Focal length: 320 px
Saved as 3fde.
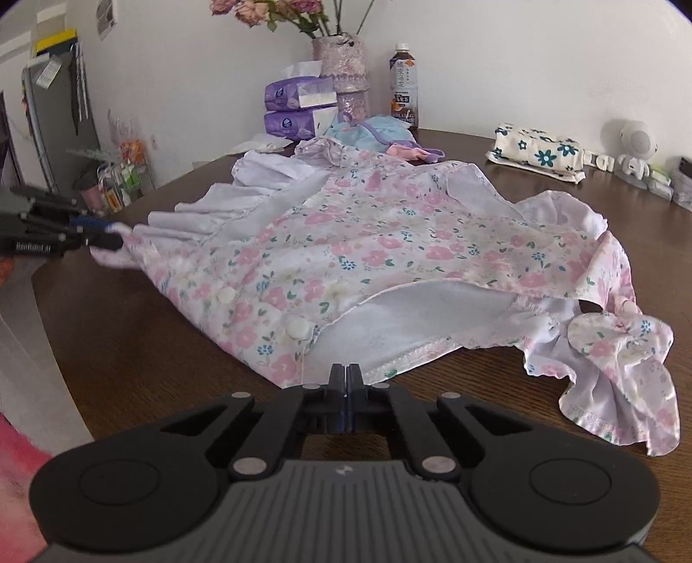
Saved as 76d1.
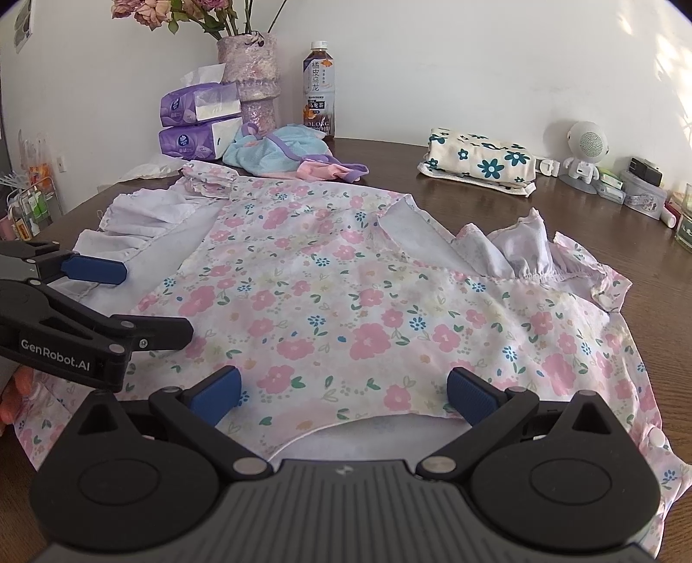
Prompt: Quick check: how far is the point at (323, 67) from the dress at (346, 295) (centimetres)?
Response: 52.1

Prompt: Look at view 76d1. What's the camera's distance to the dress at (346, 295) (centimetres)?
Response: 21.5

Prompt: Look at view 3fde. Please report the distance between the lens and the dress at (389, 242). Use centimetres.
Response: 25.9

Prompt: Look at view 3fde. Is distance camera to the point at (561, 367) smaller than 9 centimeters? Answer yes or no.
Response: no

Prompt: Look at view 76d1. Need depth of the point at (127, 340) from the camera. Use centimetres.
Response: 12.6

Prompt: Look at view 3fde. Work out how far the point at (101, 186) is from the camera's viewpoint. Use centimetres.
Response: 152.4

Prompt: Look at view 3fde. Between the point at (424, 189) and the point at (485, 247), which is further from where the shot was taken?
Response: point at (424, 189)

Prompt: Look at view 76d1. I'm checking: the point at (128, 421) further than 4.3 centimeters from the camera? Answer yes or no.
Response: yes

